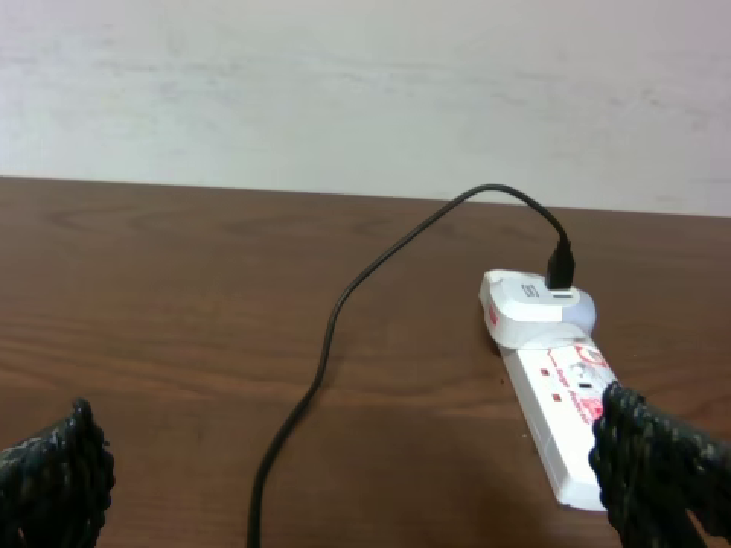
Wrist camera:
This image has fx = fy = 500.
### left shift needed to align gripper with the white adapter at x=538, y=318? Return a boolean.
False

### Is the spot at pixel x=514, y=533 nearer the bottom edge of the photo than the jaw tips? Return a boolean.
True.

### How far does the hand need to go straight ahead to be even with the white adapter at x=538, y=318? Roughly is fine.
I'd say 0.22 m.

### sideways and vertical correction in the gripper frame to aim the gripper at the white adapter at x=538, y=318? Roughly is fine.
You'd move 0.13 m right and 0.10 m down.

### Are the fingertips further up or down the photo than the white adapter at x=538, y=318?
The fingertips are further down in the photo.

